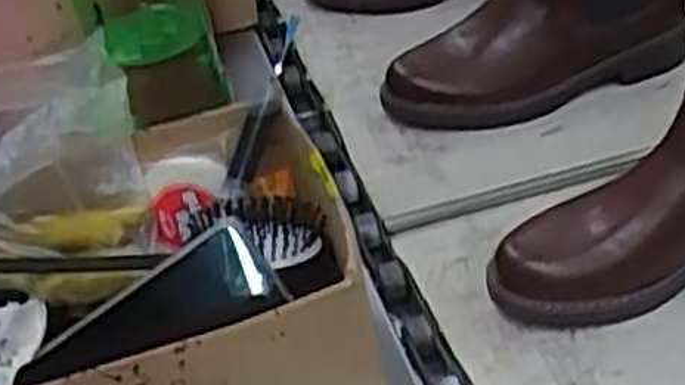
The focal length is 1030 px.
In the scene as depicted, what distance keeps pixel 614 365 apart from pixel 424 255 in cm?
16.4

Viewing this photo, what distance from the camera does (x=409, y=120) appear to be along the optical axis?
0.846 metres

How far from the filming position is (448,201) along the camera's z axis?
0.790 m

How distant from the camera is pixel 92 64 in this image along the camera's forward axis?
64.0 cm

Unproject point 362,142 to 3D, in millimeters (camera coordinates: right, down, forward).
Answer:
(16, -41, 839)

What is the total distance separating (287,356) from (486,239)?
0.752 feet

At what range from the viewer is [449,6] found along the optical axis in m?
0.995

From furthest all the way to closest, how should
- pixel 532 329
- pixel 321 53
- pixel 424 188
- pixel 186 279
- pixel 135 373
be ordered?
pixel 321 53 → pixel 424 188 → pixel 532 329 → pixel 186 279 → pixel 135 373

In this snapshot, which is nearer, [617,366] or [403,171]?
[617,366]

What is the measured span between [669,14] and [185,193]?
1.456 ft

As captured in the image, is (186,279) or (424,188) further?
(424,188)

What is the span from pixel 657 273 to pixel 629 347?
0.172 feet

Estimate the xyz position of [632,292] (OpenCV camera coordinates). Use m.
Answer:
(0.187, 0.065, 0.660)

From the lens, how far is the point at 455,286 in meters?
0.708

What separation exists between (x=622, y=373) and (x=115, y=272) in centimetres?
31.6

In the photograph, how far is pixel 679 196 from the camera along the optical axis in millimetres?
646

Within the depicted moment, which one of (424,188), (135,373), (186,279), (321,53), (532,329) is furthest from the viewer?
(321,53)

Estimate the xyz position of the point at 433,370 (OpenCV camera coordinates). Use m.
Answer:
(0.059, 0.116, 0.672)

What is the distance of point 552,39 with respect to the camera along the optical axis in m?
0.841

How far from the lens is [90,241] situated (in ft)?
2.136

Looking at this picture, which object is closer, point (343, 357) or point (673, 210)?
point (343, 357)

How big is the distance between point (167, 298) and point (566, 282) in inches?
9.84

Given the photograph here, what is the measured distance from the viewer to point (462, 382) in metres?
0.646
